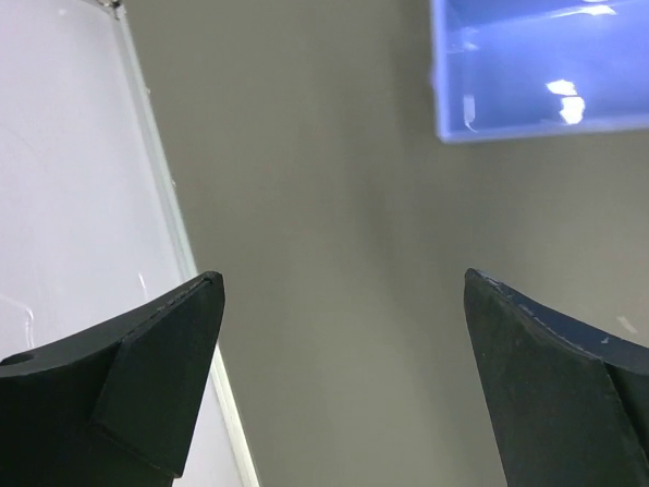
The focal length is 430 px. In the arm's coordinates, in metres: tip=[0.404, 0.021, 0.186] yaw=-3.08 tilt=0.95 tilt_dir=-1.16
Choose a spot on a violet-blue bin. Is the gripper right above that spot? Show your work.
Violet-blue bin: at (552, 73)
Where the gripper would land: (447, 251)
Error right in the image: about 0.068 m
Error up in the image: about 0.114 m
Image right, in the arm's axes = (cos(yaw), sin(yaw)) = (cos(-3.08), sin(-3.08)) = (-0.998, -0.062)
Image up, in the arm's axes = (-sin(yaw), cos(yaw)) = (0.062, -0.998)
Move = error right * image right + error up * image up = 0.068 * (-0.998, -0.062) + 0.114 * (0.062, -0.998) = (-0.061, -0.118) m
Target = tip + move = (0.404, 0.021) + (-0.061, -0.118) = (0.343, -0.097) m
Distance to move = sqrt((-0.061)^2 + (-0.118)^2) = 0.133 m
Lined up (within 0.02 m)? 0.133 >= 0.02, so no
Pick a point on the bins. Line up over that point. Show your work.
Bins: at (497, 78)
Where the gripper would land: (447, 251)
Error right in the image: about 0.036 m
Error up in the image: about 0.113 m
Image right, in the arm's axes = (cos(yaw), sin(yaw)) = (cos(-3.08), sin(-3.08)) = (-0.998, -0.062)
Image up, in the arm's axes = (-sin(yaw), cos(yaw)) = (0.062, -0.998)
Move = error right * image right + error up * image up = 0.036 * (-0.998, -0.062) + 0.113 * (0.062, -0.998) = (-0.029, -0.115) m
Target = tip + move = (0.404, 0.021) + (-0.029, -0.115) = (0.375, -0.094) m
Distance to move = sqrt((-0.029)^2 + (-0.115)^2) = 0.119 m
Lined up before moving (within 0.02 m)? 0.119 >= 0.02, so no
